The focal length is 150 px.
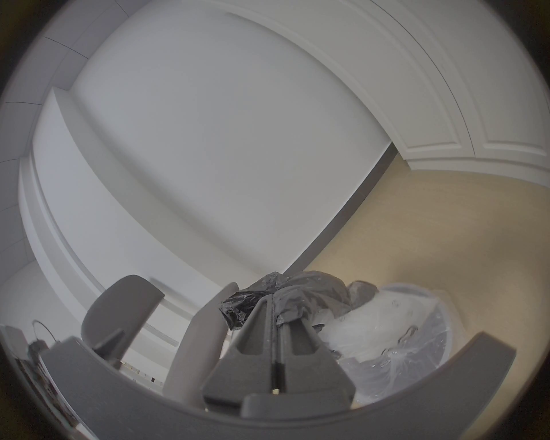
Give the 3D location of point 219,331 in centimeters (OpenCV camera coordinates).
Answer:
(-12.2, 24.3, 26.6)

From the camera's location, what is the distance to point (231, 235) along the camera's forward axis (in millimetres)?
816

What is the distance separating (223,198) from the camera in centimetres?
76.4

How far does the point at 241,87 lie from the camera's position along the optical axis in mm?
623

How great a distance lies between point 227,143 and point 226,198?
295mm

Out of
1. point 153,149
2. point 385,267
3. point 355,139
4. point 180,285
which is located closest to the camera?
point 385,267

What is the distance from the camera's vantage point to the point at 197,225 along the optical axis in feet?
2.558

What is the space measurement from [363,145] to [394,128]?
10.52 inches

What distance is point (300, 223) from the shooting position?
84.7cm

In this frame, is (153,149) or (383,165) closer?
(153,149)

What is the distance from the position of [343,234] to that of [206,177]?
33.05 inches

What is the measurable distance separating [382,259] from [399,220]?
20.8cm

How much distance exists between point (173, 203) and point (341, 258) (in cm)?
97.0

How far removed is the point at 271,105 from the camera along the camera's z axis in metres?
0.669

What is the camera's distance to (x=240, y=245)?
837mm

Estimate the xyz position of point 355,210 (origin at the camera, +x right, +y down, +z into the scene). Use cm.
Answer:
(50.5, -6.7, 86.7)

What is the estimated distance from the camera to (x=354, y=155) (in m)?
0.786

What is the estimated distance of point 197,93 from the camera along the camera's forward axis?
59.9 centimetres

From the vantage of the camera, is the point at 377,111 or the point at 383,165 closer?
the point at 377,111

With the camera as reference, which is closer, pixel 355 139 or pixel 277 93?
pixel 277 93

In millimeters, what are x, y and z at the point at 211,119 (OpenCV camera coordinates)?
(-333, -533, 652)

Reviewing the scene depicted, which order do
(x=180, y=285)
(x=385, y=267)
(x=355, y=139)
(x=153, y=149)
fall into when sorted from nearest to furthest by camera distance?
(x=385, y=267)
(x=180, y=285)
(x=153, y=149)
(x=355, y=139)

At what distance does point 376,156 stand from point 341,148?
27.5cm
